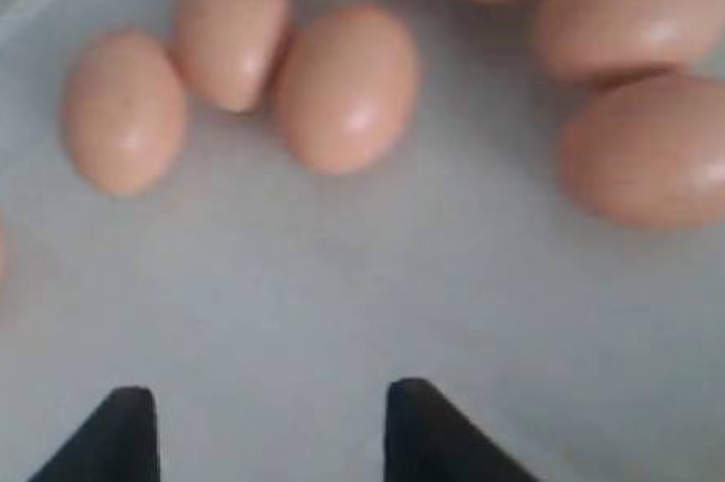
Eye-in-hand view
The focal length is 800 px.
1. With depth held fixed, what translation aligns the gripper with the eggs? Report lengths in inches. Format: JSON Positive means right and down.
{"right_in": 1.0, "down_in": -1.1}
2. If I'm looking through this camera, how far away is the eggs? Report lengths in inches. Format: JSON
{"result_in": 9.5}
